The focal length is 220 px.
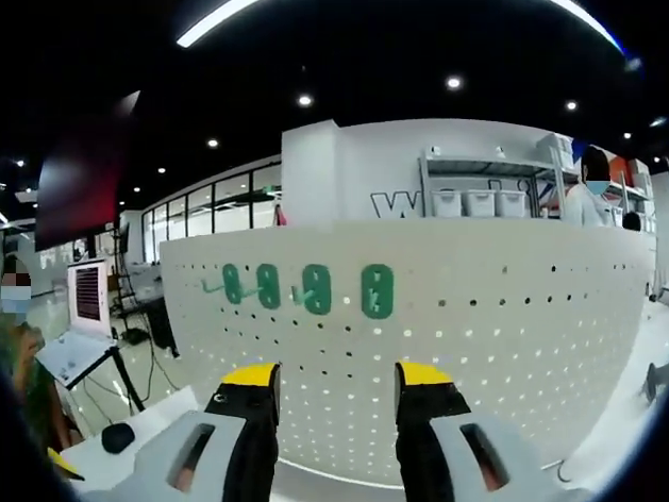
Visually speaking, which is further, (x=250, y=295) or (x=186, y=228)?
(x=186, y=228)

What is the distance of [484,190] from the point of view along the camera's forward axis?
1615 mm

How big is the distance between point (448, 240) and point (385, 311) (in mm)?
73

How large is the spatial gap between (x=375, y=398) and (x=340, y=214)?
8.032ft

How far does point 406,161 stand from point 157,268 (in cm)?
499.5

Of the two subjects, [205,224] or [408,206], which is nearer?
[408,206]

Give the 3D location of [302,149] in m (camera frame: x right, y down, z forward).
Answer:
(-0.391, -1.245, 2.538)

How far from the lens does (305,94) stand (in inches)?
77.56

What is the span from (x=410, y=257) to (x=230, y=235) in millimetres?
177

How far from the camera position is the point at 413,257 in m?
0.16

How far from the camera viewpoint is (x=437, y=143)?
223.3 cm

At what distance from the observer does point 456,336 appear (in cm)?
15.1

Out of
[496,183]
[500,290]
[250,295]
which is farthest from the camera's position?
[496,183]

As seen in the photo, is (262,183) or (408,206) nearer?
(408,206)

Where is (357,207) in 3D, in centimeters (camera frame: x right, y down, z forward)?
(27.5, -51.0, 261.8)

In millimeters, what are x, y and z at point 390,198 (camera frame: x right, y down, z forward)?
(642, -606, 2473)

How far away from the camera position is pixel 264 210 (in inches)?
141.25

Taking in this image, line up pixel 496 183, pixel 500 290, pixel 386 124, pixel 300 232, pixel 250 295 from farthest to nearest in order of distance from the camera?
pixel 386 124
pixel 496 183
pixel 250 295
pixel 300 232
pixel 500 290

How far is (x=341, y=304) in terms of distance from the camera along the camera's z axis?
0.598 ft

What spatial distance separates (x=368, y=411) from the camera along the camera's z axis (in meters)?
0.18

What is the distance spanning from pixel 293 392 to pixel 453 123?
9.735 ft

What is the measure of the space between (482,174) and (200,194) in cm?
504.3

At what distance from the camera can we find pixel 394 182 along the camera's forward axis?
2447mm
